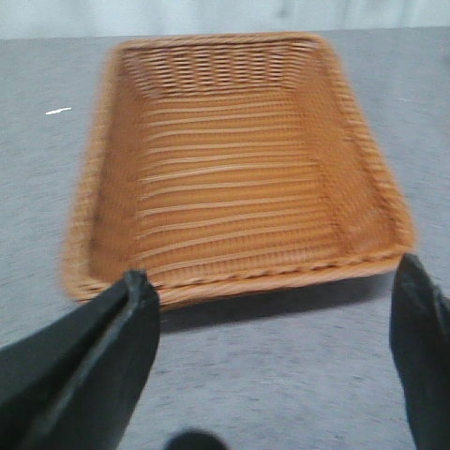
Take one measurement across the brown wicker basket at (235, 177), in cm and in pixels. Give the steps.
True size ≈ 23.9 cm
Edge pixels: (82, 179), (381, 159)
Size in pixels = √((381 − 82)² + (179 − 159)²) = 300 px
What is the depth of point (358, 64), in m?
0.634
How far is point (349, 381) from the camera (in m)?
0.320
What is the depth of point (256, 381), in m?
0.317
